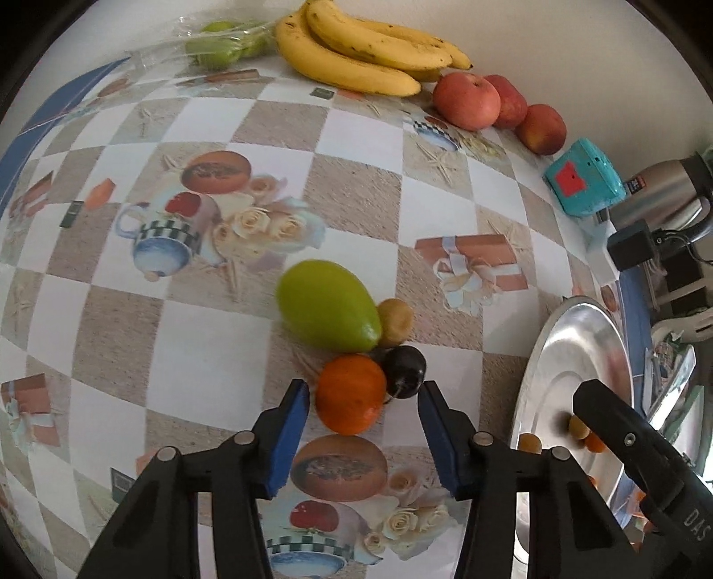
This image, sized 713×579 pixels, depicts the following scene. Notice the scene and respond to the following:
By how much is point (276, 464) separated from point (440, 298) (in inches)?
5.37

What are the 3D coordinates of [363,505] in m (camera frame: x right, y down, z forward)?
(0.001, 0.107, 0.126)

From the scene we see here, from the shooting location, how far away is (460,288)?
176 mm

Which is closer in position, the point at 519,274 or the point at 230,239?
the point at 230,239

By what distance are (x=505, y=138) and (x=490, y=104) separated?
8.9 centimetres

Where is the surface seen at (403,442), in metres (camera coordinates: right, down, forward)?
(0.024, 0.073, 0.142)

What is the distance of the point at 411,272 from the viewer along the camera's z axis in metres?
0.168

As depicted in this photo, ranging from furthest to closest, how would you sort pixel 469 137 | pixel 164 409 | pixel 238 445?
pixel 469 137 → pixel 164 409 → pixel 238 445

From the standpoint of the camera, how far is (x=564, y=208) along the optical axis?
0.839 feet

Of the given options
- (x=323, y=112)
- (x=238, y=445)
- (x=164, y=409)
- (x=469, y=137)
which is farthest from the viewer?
(x=469, y=137)

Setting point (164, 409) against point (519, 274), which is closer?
point (164, 409)

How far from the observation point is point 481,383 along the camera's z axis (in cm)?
16.4

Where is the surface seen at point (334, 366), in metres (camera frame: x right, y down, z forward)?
(-0.011, 0.023, 0.116)

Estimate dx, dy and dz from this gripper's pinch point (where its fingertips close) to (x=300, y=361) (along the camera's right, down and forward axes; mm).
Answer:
(-31, -10, 8)

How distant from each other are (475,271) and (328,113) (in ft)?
0.578

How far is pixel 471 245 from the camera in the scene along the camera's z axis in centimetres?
18.8

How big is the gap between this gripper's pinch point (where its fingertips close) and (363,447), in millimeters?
38

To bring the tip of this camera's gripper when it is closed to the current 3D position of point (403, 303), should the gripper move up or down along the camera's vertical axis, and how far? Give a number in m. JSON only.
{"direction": "up", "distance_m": 0.040}

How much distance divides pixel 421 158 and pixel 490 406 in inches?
7.78

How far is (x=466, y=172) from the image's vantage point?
0.209 m

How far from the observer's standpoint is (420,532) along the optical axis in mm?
128

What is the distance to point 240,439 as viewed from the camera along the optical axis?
0.238ft

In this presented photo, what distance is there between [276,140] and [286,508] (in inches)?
9.33

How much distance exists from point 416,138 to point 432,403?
218mm

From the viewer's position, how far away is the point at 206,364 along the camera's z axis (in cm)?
12.4

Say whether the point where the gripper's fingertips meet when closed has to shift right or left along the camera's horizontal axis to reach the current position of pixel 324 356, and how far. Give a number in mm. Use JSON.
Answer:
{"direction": "left", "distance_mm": 19}
